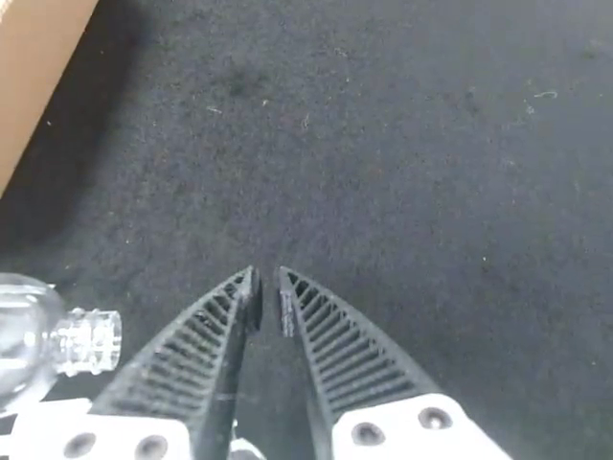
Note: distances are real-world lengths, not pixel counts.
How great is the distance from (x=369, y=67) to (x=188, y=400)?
19.1 cm

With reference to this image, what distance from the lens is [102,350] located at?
0.443 ft

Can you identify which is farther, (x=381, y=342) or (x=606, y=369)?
(x=606, y=369)

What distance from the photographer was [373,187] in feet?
0.658

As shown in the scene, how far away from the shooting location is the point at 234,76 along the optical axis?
0.681ft

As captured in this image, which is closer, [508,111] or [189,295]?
[189,295]

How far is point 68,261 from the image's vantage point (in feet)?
0.536

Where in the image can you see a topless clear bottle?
(57, 346)

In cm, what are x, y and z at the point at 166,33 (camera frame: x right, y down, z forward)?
(-6.5, -9.2, 20.9)

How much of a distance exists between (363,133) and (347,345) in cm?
13.2

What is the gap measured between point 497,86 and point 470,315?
13.0cm

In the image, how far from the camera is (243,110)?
0.202m

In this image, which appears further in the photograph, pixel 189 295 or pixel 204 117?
pixel 204 117

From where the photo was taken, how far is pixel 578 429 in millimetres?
177

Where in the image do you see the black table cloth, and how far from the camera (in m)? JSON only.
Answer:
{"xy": [402, 144], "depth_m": 0.212}

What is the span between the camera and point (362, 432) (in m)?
0.077

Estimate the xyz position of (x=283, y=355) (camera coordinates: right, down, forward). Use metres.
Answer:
(-0.006, 0.049, 0.164)

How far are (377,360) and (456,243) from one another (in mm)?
119

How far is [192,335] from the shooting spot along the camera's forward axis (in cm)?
10.2
